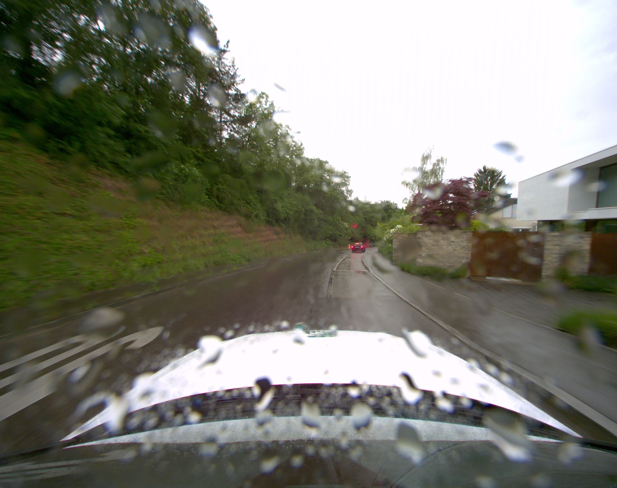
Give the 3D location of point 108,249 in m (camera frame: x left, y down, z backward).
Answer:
(6.81, 0.23, -7.69)

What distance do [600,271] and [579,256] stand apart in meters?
0.79

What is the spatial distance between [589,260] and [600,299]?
8.27 meters

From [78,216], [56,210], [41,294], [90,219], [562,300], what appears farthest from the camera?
[90,219]

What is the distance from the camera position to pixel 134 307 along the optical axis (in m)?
5.51

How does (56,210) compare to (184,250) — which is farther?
(184,250)

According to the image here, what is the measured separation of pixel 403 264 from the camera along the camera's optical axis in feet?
38.7

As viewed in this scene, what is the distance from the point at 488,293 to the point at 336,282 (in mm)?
4807

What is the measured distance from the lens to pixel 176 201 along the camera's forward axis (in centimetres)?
1238

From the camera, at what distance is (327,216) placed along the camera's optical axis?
50.3m

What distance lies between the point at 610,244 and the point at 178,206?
18811 mm

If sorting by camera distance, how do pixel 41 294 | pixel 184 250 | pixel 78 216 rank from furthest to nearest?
pixel 184 250, pixel 78 216, pixel 41 294

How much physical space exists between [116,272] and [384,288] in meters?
8.70

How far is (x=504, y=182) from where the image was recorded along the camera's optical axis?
151 ft

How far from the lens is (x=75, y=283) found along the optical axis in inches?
239

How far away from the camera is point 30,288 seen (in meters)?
5.16

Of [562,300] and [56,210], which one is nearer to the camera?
[562,300]

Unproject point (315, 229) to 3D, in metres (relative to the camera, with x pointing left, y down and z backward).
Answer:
(-0.40, -2.35, -40.97)

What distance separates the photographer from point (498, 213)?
31505 mm

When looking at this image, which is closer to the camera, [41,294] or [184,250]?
[41,294]

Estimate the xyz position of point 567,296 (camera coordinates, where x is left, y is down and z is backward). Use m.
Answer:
(-4.11, 0.86, -3.72)

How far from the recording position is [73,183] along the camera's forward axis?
302 inches

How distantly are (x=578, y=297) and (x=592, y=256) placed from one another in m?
8.16
